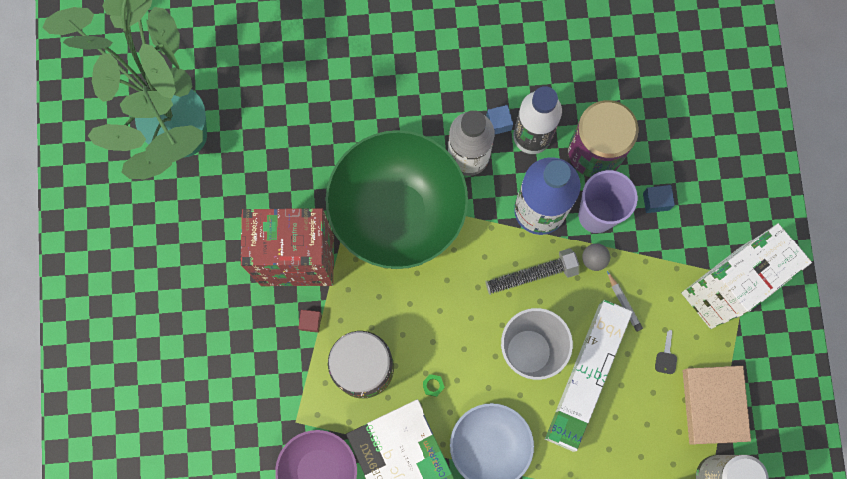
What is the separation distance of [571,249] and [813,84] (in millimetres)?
1200

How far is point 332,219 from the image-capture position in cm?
139.6

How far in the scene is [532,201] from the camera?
132.2 cm

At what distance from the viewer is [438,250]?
140.1cm

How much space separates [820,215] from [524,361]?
3.828 ft

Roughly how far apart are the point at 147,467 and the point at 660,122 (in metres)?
0.807

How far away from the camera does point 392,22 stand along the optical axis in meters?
1.512

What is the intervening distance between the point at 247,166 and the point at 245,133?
1.80 inches

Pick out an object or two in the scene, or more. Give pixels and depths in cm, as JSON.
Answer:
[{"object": "jar", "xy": [361, 364], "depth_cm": 132.3}, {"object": "key", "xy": [666, 358], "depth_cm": 142.0}]

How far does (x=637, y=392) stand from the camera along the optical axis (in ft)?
4.642

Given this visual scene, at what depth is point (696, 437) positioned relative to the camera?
1.376 m

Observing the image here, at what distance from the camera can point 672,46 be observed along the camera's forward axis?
1.505 meters

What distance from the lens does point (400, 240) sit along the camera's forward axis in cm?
144.7

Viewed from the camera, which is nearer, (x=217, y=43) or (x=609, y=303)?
(x=609, y=303)

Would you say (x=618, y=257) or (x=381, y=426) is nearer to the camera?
(x=381, y=426)

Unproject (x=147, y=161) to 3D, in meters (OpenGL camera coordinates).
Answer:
(-0.332, 0.094, -1.330)

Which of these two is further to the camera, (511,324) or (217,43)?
(217,43)

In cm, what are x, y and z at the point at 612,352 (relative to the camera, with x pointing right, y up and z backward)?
(23.6, -14.1, -138.0)
